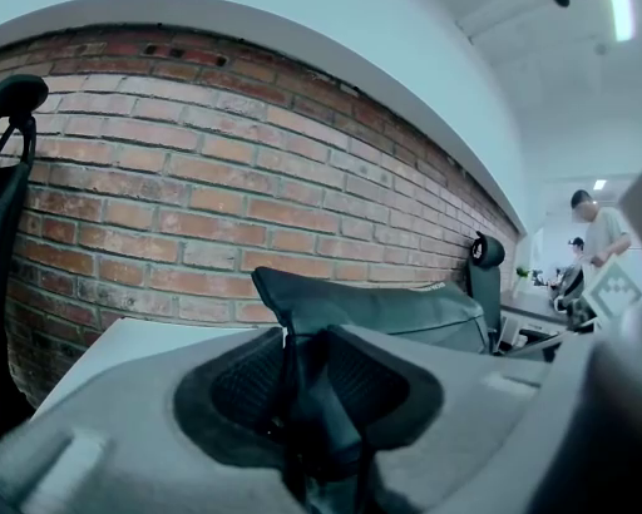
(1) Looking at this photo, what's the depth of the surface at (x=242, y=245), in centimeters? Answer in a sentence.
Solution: Along the camera's viewing axis, the surface at (x=242, y=245) is 38.2 cm out.
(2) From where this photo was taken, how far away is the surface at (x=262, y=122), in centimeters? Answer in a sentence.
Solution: The z-distance from the camera to the surface at (x=262, y=122) is 35.7 cm.
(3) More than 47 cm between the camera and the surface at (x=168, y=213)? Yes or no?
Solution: No.
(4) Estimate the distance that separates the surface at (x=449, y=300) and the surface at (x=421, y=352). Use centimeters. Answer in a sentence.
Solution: As the crow flies, the surface at (x=449, y=300) to the surface at (x=421, y=352) is 16.1 cm.
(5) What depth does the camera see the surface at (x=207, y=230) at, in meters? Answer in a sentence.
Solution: Measured from the camera, the surface at (x=207, y=230) is 0.343 m away.
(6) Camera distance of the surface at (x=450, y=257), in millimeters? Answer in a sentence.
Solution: The distance between the lens and the surface at (x=450, y=257) is 806 mm.
